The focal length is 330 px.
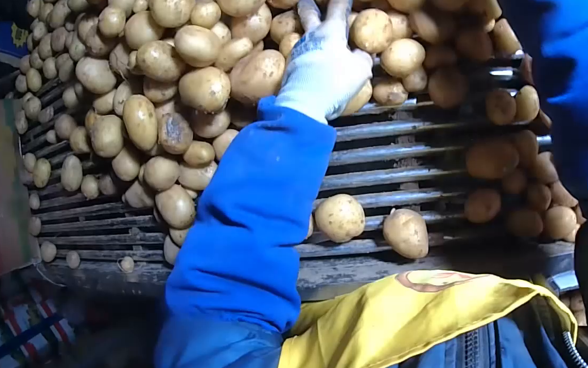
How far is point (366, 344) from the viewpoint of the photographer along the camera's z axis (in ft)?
0.53

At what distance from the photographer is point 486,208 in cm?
34.4

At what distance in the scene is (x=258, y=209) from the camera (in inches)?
10.58

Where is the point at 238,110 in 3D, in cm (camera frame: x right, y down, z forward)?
(-7.8, -9.7, 43.0)

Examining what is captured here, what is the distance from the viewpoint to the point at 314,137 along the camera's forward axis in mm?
281

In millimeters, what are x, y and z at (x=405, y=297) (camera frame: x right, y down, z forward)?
(72, 76, 198)

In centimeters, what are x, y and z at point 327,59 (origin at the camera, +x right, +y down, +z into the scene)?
(2.7, -11.4, 28.6)

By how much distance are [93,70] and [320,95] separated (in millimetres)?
336

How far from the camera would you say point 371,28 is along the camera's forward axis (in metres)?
0.30

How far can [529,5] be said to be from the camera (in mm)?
168

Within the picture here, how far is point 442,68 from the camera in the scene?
1.129 ft

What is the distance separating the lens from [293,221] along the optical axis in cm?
28.9

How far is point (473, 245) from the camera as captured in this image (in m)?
0.40

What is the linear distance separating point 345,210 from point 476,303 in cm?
24.1
